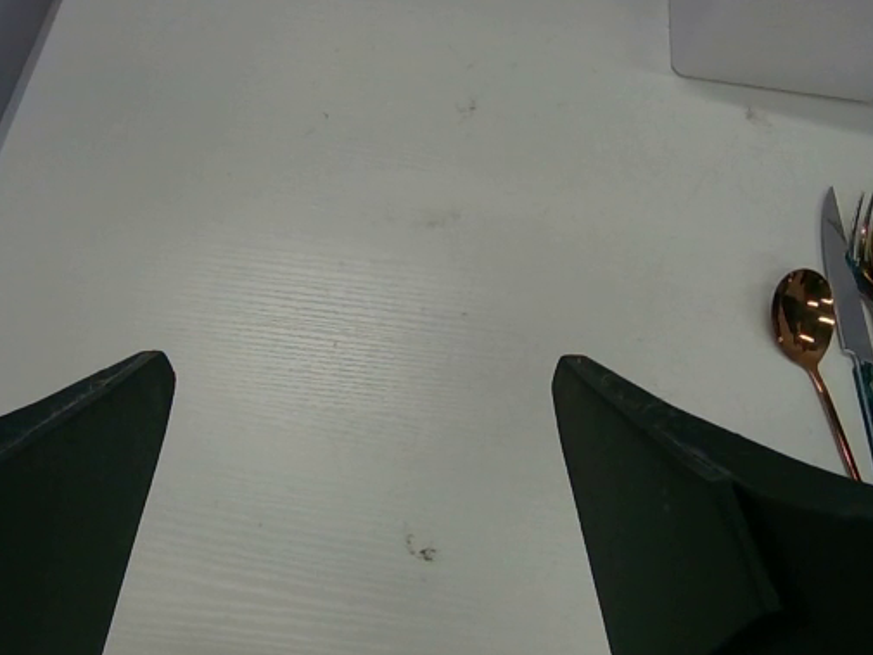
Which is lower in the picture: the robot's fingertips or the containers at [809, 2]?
the robot's fingertips

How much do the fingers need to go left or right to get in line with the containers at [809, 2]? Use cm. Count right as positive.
24.9

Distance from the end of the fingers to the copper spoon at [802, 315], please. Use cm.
32.2

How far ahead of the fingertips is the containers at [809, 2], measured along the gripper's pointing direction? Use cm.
29.3

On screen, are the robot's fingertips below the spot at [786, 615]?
no

